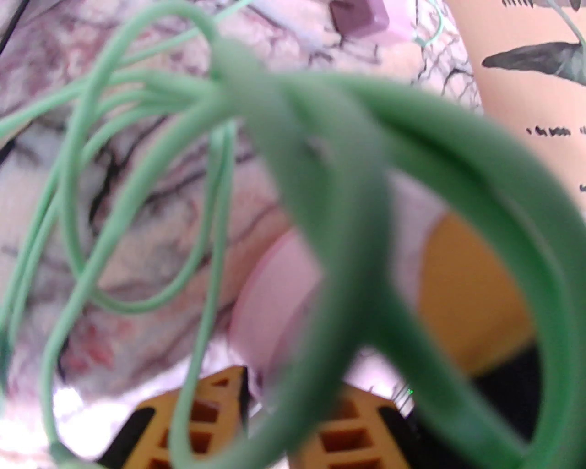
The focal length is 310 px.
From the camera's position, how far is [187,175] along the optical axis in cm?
10.0

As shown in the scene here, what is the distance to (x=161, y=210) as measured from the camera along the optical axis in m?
0.10

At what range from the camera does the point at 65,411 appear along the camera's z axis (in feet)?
0.25

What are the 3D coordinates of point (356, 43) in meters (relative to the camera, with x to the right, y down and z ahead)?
(0.050, -0.102, 0.143)

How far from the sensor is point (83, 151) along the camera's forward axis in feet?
0.26

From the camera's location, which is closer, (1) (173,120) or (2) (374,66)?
(1) (173,120)

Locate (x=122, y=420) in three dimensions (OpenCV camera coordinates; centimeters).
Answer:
(-5.7, 7.6, 8.9)

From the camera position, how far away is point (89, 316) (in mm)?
84

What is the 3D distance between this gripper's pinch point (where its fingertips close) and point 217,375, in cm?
1.6

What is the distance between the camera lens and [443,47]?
0.22 m

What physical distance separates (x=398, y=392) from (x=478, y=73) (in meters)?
0.42

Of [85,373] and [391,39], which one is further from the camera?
[391,39]

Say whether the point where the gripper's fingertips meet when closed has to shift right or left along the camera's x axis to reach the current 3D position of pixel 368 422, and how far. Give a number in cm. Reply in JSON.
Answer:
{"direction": "right", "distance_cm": 2.8}

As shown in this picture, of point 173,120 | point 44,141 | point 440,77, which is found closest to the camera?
point 44,141

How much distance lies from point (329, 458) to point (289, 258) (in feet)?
0.20

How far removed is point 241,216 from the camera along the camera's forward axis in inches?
4.45

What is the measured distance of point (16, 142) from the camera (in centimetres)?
6.5

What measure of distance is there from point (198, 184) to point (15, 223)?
0.07 meters

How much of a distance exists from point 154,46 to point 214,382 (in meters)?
0.11

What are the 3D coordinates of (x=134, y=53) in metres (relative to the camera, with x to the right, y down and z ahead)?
(-0.045, -0.058, 0.083)

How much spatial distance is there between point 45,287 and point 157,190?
5.0cm

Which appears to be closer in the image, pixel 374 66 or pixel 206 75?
pixel 206 75

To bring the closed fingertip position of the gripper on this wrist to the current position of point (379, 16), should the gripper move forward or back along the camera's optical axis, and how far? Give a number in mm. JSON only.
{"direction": "forward", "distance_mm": 23}

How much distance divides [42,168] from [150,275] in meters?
0.05

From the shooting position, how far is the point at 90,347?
8.4 centimetres

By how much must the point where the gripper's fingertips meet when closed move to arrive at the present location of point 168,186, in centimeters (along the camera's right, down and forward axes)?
(-2.7, -5.9, 0.5)

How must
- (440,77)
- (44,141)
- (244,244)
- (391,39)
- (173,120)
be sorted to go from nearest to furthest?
(44,141) < (173,120) < (244,244) < (391,39) < (440,77)
